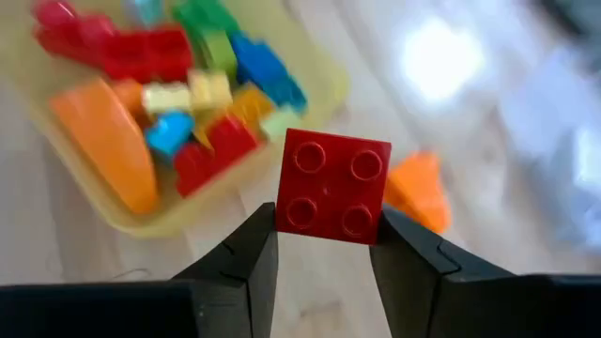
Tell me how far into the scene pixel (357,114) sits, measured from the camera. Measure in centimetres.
About 29.8 centimetres from the camera.

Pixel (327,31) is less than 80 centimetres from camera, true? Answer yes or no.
yes

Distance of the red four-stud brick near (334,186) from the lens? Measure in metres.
Looks like 0.090 metres.

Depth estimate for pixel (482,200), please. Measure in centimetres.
Close to 28.9 centimetres.

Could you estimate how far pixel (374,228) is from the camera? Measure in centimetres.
It's about 9.1 centimetres away.

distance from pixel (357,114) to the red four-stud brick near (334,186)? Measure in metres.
0.221 metres

